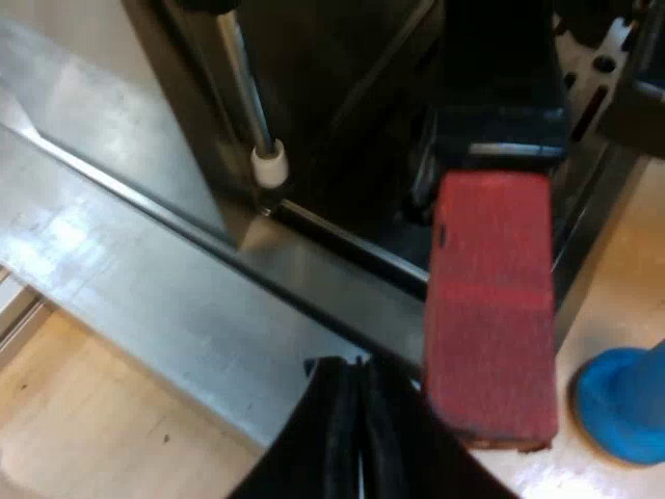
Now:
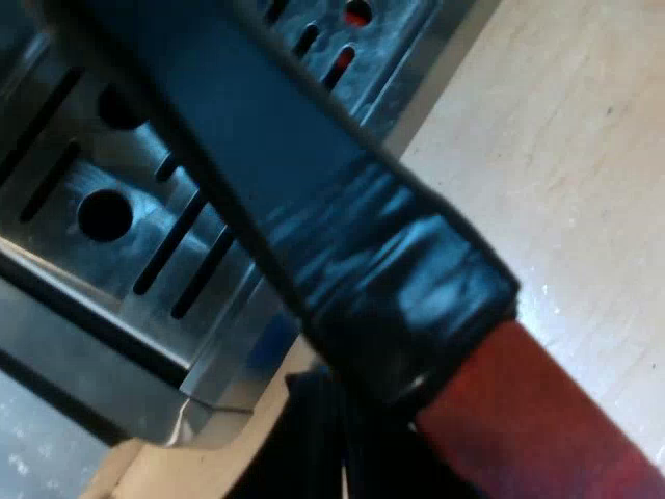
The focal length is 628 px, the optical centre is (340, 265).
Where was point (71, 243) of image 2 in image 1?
[411, 222]
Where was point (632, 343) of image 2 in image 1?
out of view
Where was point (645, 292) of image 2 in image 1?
out of view
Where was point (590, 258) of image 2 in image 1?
out of view
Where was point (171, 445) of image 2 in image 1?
hidden
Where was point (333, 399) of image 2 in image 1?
on the gripper
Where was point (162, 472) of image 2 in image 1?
hidden
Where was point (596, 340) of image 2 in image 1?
out of view
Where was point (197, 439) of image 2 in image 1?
hidden
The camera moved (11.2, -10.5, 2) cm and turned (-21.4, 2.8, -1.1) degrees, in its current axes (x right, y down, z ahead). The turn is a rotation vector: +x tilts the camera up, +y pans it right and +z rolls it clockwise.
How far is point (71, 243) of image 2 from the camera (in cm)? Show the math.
Same point in image 1: (411, 222)
Lens distortion: small
Corrected for the turn = (411, 222) rotated by (21.4, -2.8, 1.1) degrees = (389, -30)
Disparity in x = 389 - 71 = 318 px
Pixels from centre = 389 - 340 = 49 px
Depth = (focal length * move right - pixels from centre * move ahead) / disparity = (628 * 11.2 - 49 * 2) / 318 = (7033.6 - 98) / 318 = 6935.6 / 318 = 21.8 cm
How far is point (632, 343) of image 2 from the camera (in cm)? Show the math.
Same point in image 1: out of view, so can't triangulate
Estimated depth: about 27.6 cm
